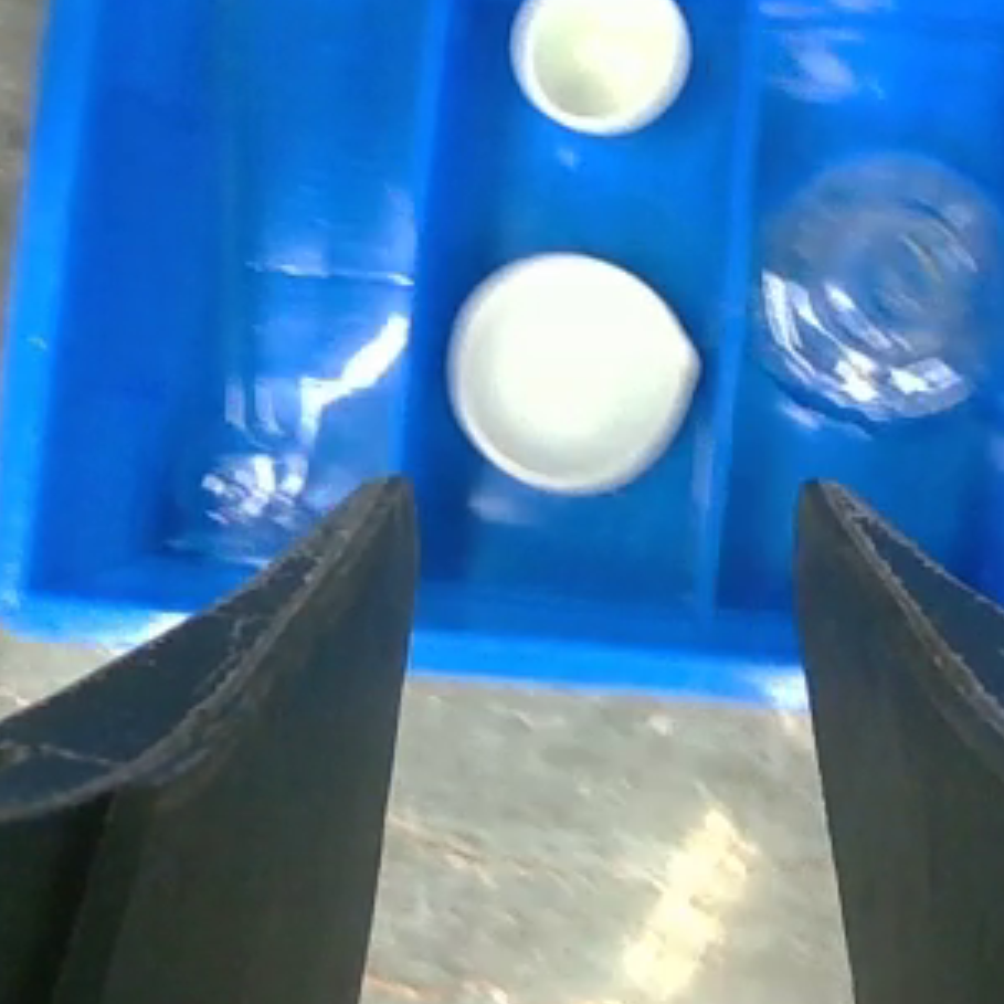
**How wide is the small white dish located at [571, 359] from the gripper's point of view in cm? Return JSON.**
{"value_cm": 6.9}

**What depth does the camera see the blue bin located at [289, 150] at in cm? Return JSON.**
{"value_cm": 39.6}

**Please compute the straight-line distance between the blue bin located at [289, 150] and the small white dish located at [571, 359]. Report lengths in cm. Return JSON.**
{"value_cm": 11.1}

